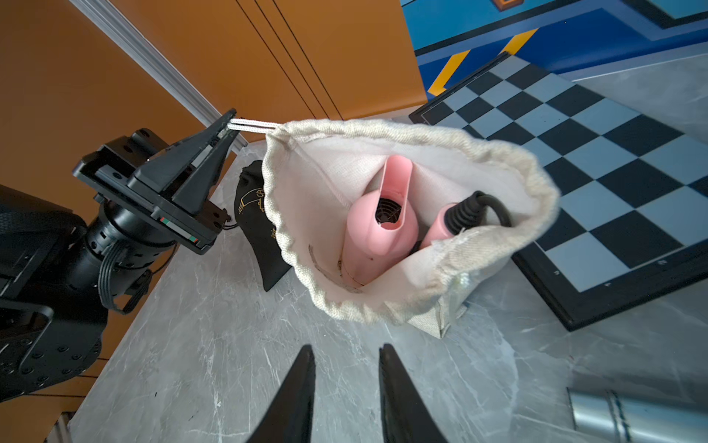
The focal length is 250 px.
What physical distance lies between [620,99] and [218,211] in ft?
1.51

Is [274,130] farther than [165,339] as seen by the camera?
No

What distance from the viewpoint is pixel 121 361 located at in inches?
20.58

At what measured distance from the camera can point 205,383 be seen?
37.7 centimetres

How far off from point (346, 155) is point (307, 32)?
1.293 ft

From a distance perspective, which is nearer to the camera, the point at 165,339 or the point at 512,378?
the point at 512,378

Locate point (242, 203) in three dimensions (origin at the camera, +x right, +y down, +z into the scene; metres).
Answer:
(-0.177, -0.020, 0.426)

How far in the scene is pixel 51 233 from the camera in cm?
19.0

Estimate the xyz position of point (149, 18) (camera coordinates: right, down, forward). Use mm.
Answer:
(-433, -406, 545)

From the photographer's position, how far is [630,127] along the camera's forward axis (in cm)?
23.1

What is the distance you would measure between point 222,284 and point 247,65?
1.464 feet

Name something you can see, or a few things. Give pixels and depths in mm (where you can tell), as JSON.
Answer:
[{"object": "open cream drawstring bag", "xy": [421, 299]}, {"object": "pale pink hair dryer", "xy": [378, 230]}, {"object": "silver microphone", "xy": [632, 414], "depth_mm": 156}]

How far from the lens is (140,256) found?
21.3 centimetres

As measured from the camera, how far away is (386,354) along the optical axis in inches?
3.57

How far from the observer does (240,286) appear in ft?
1.48

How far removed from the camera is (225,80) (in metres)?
0.62

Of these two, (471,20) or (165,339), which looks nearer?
(471,20)

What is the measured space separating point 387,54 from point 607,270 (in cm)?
40.9
